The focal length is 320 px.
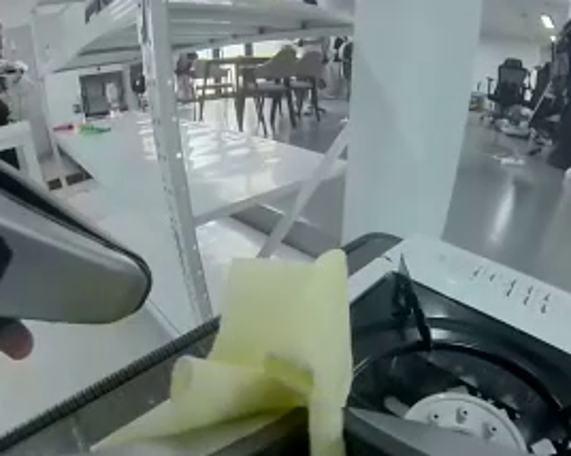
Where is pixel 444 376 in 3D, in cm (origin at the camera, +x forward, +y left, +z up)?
(15.8, -9.0, -8.5)

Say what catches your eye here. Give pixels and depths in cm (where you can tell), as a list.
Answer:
- cloth [273,339]
- stove [506,371]: 15.3 cm

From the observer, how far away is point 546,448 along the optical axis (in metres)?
0.107

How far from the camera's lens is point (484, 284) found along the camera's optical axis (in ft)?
0.742

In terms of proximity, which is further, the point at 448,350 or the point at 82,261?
the point at 448,350

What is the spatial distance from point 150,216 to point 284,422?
0.688 meters

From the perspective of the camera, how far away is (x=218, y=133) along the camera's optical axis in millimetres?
1333

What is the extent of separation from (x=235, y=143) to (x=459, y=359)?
3.669 feet

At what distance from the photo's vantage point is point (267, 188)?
784 mm

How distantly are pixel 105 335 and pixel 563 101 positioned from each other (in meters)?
3.500

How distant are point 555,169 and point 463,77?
241.9 cm

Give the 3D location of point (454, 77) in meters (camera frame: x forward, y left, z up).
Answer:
(0.671, -0.394, 0.368)

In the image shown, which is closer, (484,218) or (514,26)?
(484,218)

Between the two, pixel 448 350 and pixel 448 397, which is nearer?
pixel 448 397

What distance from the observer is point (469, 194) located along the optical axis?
75.25 inches

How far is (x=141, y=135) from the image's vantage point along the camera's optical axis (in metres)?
1.389

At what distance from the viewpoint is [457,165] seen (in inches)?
31.90

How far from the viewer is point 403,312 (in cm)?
20.7
